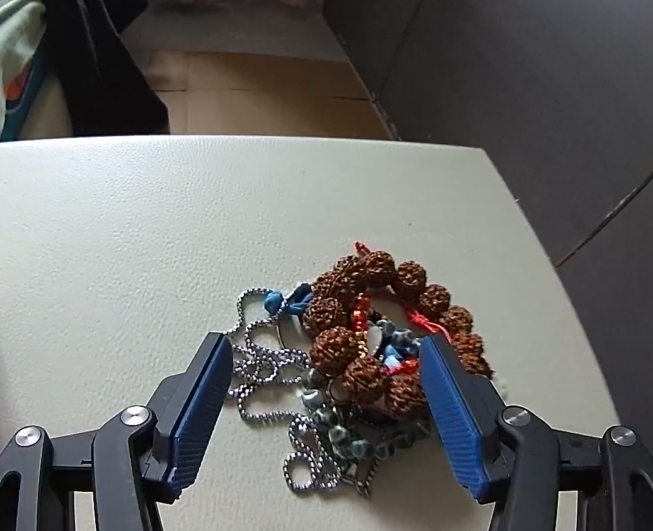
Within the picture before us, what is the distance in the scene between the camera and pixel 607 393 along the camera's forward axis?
20.4 cm

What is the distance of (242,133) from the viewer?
0.894m

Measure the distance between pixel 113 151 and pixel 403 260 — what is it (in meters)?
0.187

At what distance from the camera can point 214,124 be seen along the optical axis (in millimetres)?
884

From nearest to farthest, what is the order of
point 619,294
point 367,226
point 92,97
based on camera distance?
point 367,226, point 619,294, point 92,97

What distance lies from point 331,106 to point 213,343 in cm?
106.4

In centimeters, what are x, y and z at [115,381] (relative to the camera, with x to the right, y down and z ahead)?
(-8.9, 5.1, 14.3)

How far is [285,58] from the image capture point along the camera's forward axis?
1.138m

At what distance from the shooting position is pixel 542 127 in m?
0.588

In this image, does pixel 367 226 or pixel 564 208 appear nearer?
pixel 367 226

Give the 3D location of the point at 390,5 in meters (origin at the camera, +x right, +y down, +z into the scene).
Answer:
(0.195, -0.773, 0.961)

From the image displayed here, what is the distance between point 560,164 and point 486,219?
0.440 m

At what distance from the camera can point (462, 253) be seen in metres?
0.237

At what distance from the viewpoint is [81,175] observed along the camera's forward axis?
0.617 feet

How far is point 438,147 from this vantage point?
0.956 feet

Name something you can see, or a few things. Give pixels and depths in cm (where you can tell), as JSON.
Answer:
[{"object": "silver ball chain", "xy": [270, 368]}, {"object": "brown bead bracelet", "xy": [371, 318]}, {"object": "white table", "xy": [132, 229], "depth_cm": 18.2}]

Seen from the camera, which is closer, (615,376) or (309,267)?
(309,267)
